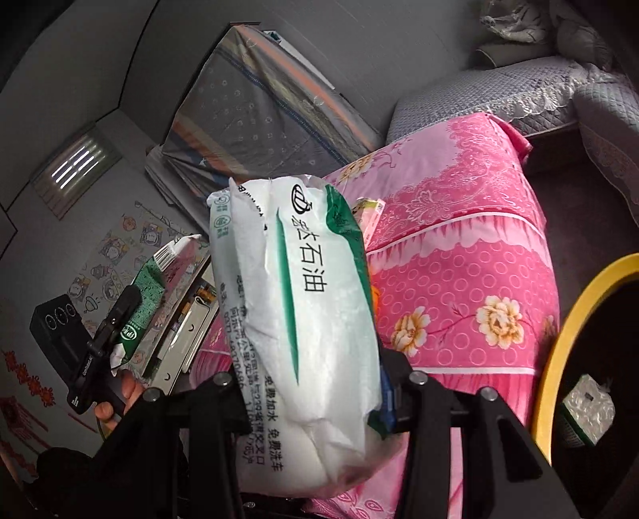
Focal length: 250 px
the white plastic tissue pack located at column 296, row 327 or the carton located at column 148, row 304 nearer to camera
Answer in a sentence.
Answer: It looks like the white plastic tissue pack is nearer.
How far are the white plastic tissue pack located at column 296, row 327 and the carton located at column 148, row 304 from each other, in centimeters? A rough figure will do. Answer in a sentence.
Answer: It's about 18 centimeters.
Guess how far pixel column 335, row 103 is from the lens. Use centimeters. A rough figure will do. Tell me briefly.
Answer: Roughly 127 centimeters.
Looking at this photo, what's the depth of pixel column 491, row 215, in centimeters? A rough figure will do. Answer in a sentence.
Answer: The camera is 23 centimeters from pixel column 491, row 215.
Compute the depth of pixel column 333, row 371 in camera coordinates. Use centimeters. A rough figure will do. Tell me briefly.
Answer: 8 centimeters from the camera.
What depth would a depth sensor at the camera report for pixel column 187, row 310, in centimeters? A rough figure will do. Tell me briefly.
Answer: Looks like 224 centimeters.
How far back from the lens is pixel column 378, row 153, in centimeters? A rough figure will do. Tell me briefly.
Answer: 58 centimeters.
I'm trying to tell which is farther from the camera, pixel column 268, row 149 or pixel column 307, row 250. Answer in a sentence.
Answer: Pixel column 268, row 149 is further.
